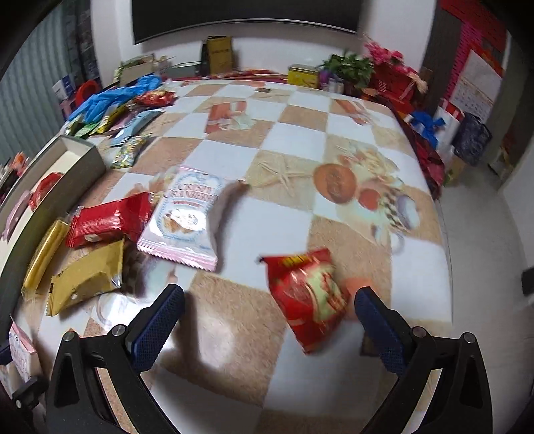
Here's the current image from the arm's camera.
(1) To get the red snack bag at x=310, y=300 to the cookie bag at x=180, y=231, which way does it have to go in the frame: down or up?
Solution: Up.
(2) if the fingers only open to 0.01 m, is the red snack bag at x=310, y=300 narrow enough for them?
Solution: Nope.
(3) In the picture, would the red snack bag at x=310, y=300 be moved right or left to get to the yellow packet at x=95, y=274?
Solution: Left.
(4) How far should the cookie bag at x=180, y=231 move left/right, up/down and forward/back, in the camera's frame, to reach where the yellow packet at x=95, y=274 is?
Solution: 0.054 m to the left; 0.027 m down; 0.027 m back.
